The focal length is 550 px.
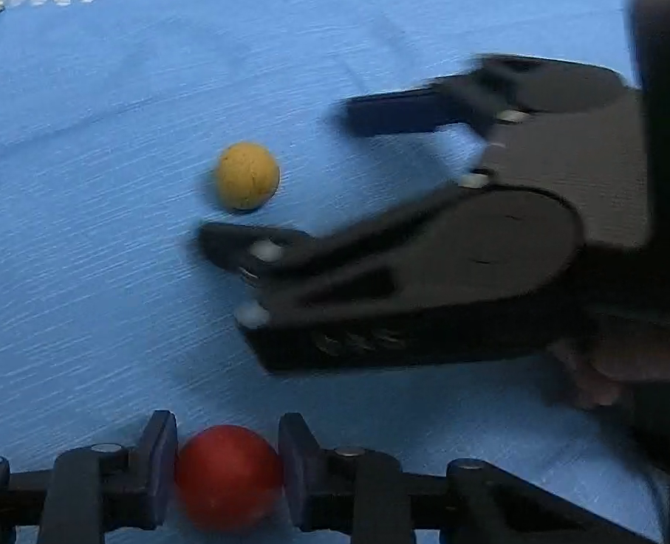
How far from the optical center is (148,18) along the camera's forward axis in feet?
0.860

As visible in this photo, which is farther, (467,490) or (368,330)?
(368,330)

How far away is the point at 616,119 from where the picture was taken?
14.6cm

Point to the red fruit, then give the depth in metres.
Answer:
(229,486), 0.124 metres

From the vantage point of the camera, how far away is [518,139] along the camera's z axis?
15.8 centimetres

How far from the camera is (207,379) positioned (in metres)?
0.168

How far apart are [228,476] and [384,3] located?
29.6 centimetres

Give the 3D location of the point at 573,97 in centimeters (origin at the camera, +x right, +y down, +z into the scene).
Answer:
(8.3, -5.8, 16.8)

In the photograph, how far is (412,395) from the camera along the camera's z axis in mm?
180

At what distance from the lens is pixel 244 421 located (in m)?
0.163

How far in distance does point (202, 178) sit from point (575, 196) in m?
0.140

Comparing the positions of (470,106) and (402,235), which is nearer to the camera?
(402,235)

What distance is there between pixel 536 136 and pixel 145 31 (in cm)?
20.5

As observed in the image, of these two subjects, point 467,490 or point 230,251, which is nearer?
point 467,490

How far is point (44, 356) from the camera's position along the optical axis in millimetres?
158

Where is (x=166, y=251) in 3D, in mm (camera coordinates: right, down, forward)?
(-60, -8, 189)

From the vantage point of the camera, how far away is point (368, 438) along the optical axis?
0.168 m

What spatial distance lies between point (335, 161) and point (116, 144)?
0.302 feet
